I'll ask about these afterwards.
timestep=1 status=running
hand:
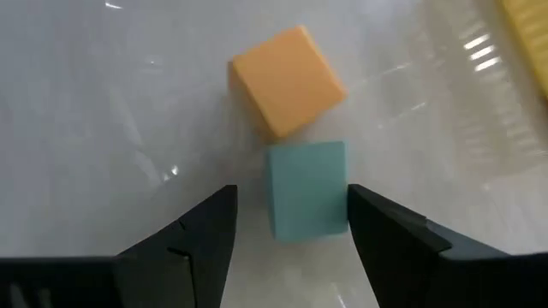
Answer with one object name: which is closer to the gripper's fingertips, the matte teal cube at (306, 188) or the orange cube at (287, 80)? The matte teal cube
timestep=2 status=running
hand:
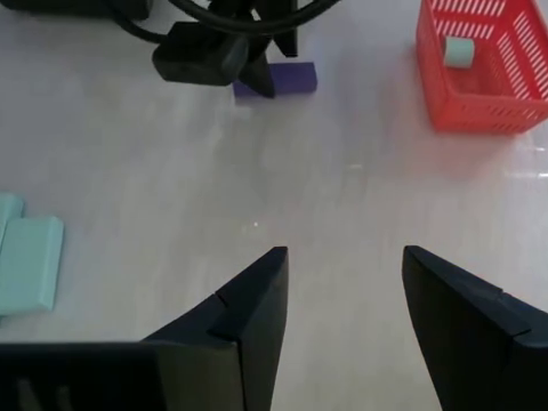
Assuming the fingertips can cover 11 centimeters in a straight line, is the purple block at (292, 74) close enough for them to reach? No
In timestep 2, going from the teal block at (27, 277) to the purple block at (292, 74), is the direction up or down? Up
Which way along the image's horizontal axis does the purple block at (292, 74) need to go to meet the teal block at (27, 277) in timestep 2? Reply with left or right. Left
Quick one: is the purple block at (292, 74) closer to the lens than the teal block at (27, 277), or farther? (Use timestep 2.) Farther
